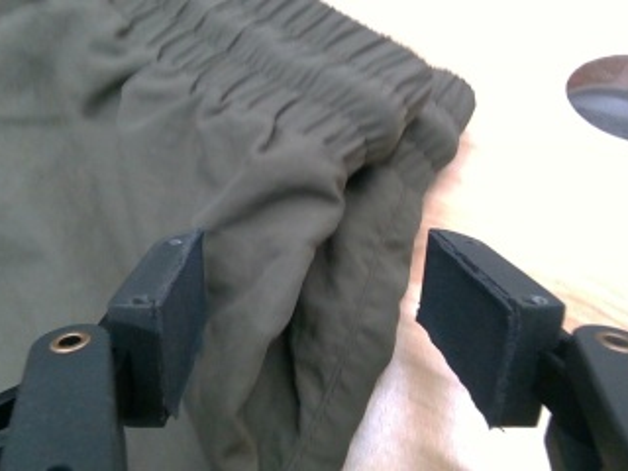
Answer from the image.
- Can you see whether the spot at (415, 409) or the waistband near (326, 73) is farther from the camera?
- the waistband near (326, 73)
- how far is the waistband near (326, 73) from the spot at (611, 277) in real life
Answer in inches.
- about 4.2 inches
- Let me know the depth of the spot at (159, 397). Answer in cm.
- about 6.6 centimeters
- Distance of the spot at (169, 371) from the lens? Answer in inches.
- about 2.7 inches
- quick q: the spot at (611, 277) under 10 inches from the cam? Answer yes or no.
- yes
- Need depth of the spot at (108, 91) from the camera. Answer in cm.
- about 15.9 centimeters
